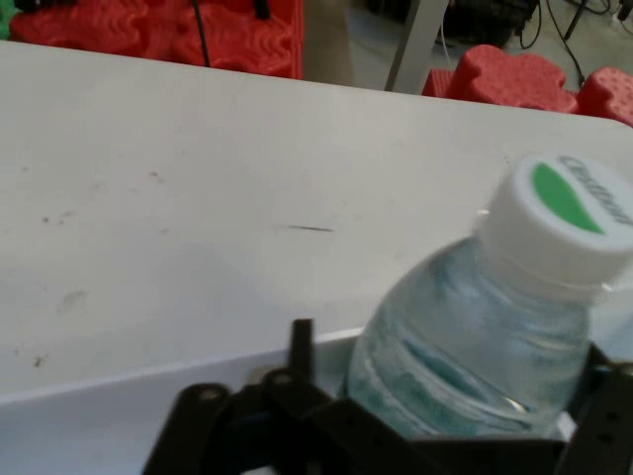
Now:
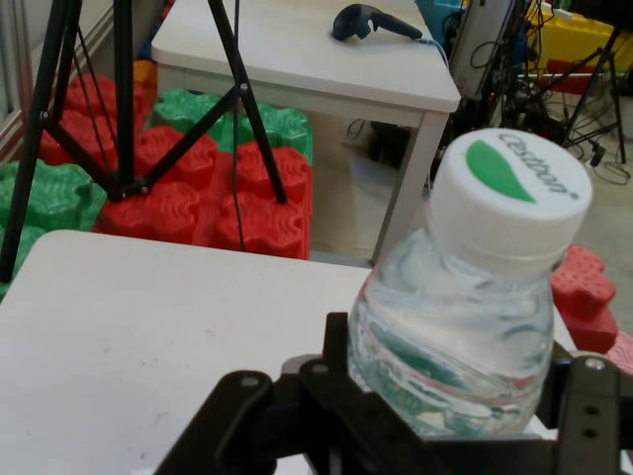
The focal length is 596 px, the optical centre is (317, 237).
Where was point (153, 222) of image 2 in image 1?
[82, 39]
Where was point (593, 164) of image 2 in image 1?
[621, 18]
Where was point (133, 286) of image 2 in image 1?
[35, 110]
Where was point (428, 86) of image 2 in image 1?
out of view
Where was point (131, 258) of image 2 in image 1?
[34, 72]
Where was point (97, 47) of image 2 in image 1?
out of view
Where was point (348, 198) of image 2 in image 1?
[345, 56]
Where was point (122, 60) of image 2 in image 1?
out of view
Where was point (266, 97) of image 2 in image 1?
out of view
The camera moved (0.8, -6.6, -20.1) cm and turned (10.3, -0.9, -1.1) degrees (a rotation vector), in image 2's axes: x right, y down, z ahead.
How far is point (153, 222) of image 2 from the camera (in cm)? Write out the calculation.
In image 1: (82, 39)
Lens distortion: small
Corrected for the turn = (82, 39) rotated by (-10.3, 0.9, 1.1) degrees = (105, 149)
Shift in y = 149 − 222 = -73 px
Pixels from centre = 149 − 237 = -88 px
Depth = (focal length × move down − pixels from centre × move ahead) / shift = (596 × (-6.6) − (-88) × (-20.1)) / (-73) = (-3933.6 − 1768.8) / (-73) = -5702.4 / (-73) = 78.1 cm
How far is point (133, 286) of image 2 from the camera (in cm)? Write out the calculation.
In image 1: (35, 110)
Lens distortion: small
Corrected for the turn = (35, 110) rotated by (-10.3, 0.9, 1.1) degrees = (54, 214)
Shift in x = 54 − 133 = -79 px
Pixels from centre = 54 − 317 = -263 px
Depth = (focal length × move right − pixels from centre × move ahead) / shift = (596 × 0.8 − (-263) × (-20.1)) / (-79) = (476.8 − 5286.3) / (-79) = -4809.5 / (-79) = 60.9 cm
